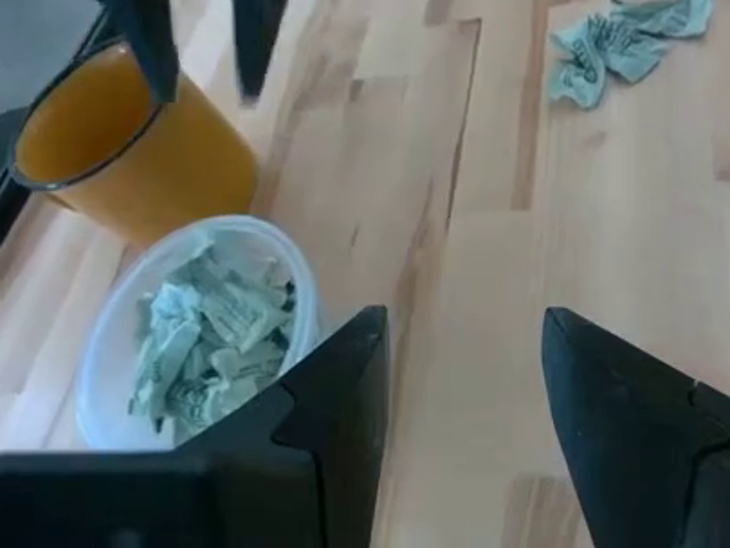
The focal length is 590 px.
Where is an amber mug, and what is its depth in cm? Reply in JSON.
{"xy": [143, 163], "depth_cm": 30.1}
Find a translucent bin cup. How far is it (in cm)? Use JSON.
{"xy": [247, 237], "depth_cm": 24.4}
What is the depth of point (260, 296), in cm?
22.9
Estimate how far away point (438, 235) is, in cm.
31.4
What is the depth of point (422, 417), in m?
0.266
